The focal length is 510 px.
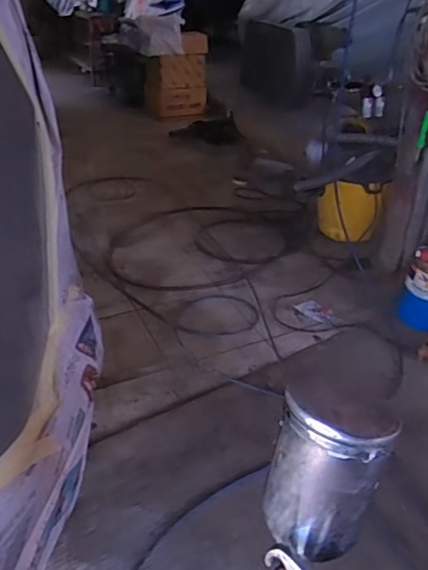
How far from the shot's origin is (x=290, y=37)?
235.0cm

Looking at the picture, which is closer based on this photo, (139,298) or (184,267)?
(139,298)

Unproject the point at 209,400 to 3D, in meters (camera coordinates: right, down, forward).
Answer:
(-0.011, 0.295, 1.316)

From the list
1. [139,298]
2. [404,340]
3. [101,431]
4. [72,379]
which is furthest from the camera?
[139,298]

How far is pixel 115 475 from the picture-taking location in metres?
1.145

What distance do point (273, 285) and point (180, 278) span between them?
35.0 cm

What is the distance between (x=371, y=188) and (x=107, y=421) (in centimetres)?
134.8

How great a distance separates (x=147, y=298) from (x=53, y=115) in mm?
1062

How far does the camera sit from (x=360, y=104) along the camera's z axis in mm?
2462

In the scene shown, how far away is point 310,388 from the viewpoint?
56.67 inches

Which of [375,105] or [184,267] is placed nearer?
[184,267]

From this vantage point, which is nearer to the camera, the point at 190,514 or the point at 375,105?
the point at 190,514

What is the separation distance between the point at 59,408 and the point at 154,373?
0.822 meters

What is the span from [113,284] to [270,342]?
0.631 metres

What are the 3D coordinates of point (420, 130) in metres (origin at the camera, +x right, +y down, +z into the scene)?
(0.674, -0.504, 1.614)

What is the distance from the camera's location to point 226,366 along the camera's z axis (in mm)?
1455

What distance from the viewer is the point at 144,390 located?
1.359 m

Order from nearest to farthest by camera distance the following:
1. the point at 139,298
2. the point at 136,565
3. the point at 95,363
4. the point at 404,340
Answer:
the point at 95,363, the point at 136,565, the point at 404,340, the point at 139,298

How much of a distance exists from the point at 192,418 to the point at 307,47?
5.967ft

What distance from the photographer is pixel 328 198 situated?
2.083 m

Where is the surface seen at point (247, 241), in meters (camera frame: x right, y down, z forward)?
(0.143, -0.186, 2.143)

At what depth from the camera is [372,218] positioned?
6.613 feet

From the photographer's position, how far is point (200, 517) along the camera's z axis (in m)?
1.042
